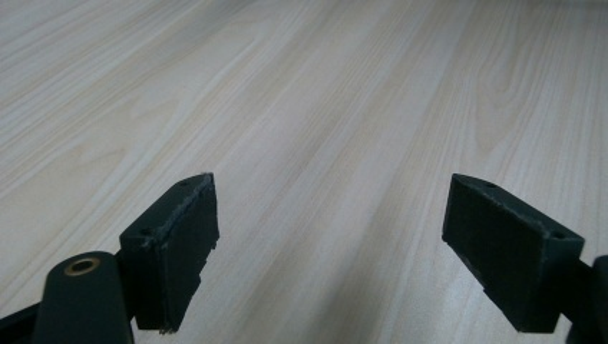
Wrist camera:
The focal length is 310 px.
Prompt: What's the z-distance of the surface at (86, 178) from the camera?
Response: 15.6 centimetres

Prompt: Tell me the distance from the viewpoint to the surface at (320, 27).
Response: 22.2 centimetres

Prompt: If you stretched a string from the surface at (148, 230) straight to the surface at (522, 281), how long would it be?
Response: 8.1 centimetres

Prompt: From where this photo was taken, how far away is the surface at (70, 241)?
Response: 13.9 centimetres

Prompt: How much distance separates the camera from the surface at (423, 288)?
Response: 13.2 centimetres

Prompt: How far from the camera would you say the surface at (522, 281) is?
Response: 6.7 centimetres

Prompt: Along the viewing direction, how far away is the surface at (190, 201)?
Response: 7.8 centimetres

